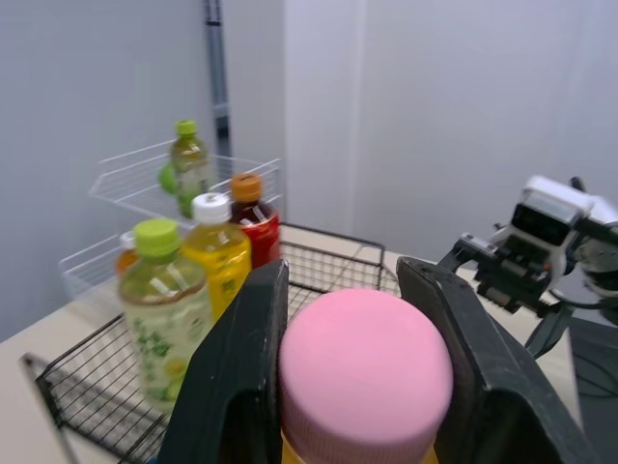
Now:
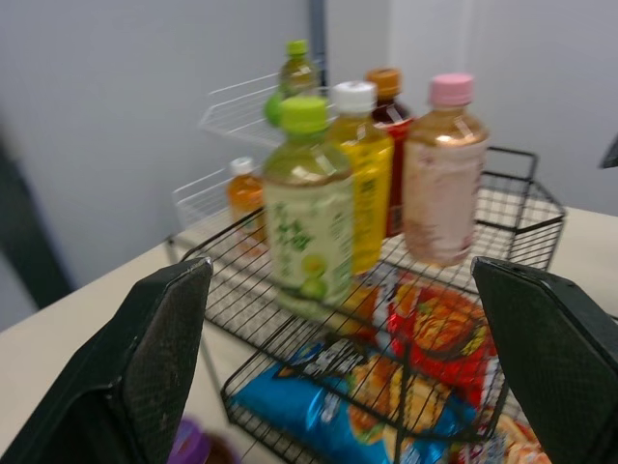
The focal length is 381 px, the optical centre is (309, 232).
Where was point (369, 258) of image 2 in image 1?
hidden
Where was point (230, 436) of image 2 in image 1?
out of view
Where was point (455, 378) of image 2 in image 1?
hidden
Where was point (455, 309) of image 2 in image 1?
hidden
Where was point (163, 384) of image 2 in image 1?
on the gripper
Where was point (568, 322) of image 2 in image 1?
on the gripper
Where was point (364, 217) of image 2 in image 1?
hidden
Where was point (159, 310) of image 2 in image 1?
on the gripper
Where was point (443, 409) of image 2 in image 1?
out of view
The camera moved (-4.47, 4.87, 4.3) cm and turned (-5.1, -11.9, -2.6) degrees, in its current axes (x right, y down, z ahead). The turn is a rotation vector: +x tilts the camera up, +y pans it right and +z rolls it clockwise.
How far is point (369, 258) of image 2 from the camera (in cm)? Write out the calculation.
Match in image 1: hidden, so can't triangulate
Estimated depth ≈ 32.3 cm
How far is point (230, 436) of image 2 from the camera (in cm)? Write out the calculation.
Match in image 1: out of view, so can't triangulate
Estimated depth ≈ 32.7 cm
